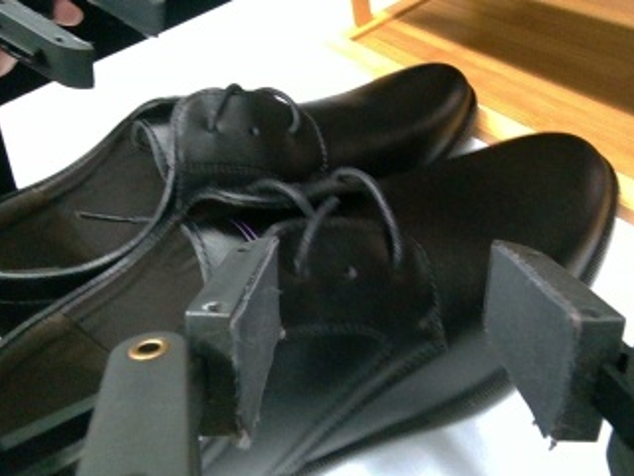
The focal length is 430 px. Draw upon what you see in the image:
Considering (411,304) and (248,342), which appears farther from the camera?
(411,304)

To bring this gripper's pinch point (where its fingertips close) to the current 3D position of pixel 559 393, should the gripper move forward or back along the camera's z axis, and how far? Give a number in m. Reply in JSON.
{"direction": "back", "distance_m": 0.042}

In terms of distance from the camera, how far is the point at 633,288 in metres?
0.197

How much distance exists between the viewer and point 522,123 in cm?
27.9

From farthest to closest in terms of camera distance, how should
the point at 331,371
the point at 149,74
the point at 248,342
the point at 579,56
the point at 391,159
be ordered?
1. the point at 149,74
2. the point at 579,56
3. the point at 391,159
4. the point at 331,371
5. the point at 248,342

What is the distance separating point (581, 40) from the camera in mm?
318

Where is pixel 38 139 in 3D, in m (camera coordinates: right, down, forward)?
(-0.274, -0.097, 0.437)

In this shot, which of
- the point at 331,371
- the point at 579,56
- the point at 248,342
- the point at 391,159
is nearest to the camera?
the point at 248,342

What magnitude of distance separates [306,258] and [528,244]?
0.094 meters

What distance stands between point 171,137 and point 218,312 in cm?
13.7

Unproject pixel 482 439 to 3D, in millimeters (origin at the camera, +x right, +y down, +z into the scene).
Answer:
(69, 84, 175)

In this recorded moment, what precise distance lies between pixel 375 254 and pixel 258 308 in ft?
0.255

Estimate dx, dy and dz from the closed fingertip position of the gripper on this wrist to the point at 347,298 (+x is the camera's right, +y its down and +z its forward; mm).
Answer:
(-4, 14, 35)

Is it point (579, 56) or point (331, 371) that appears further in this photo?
point (579, 56)

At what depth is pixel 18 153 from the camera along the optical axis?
16.92 inches

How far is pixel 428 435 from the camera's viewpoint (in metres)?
0.182

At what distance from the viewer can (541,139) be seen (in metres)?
0.205

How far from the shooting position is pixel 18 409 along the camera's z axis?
0.142 metres

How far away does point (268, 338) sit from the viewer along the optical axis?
0.295 ft

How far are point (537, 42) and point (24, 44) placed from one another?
0.339 meters

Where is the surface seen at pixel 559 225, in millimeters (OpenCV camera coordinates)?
(104, -5, 178)

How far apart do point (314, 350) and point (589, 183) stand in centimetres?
14.7

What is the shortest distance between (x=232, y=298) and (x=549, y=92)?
0.302 metres

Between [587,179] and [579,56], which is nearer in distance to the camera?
[587,179]

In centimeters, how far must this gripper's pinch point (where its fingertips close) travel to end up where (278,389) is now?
5.8

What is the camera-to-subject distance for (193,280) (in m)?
0.167

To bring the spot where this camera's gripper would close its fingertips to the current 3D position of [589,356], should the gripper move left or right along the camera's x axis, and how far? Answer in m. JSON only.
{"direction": "right", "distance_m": 0.029}
